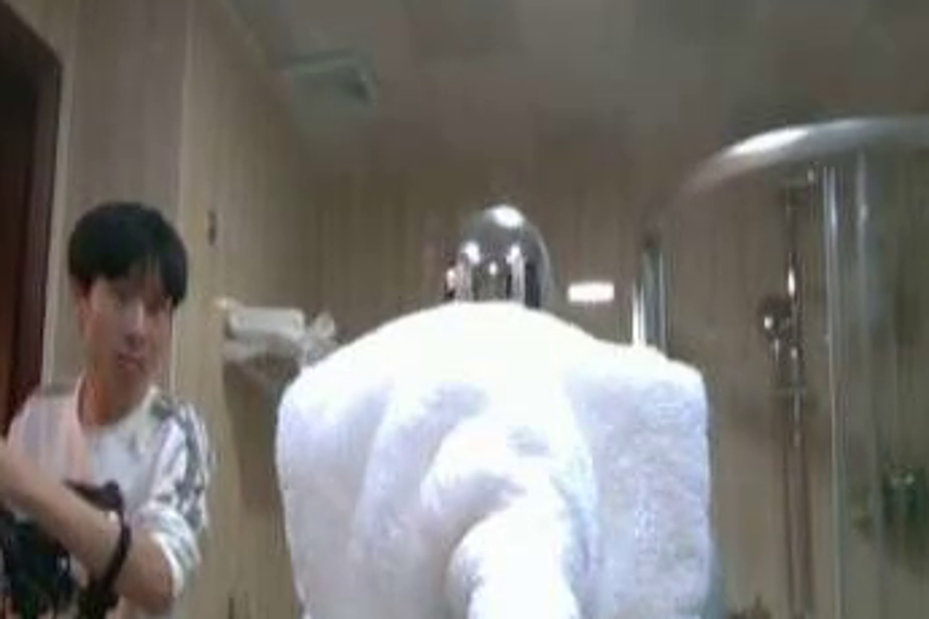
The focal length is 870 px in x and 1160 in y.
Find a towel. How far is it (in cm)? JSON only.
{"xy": [496, 469], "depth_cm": 21.0}
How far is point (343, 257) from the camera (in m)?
3.005
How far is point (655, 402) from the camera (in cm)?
25.6
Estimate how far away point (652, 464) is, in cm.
25.0
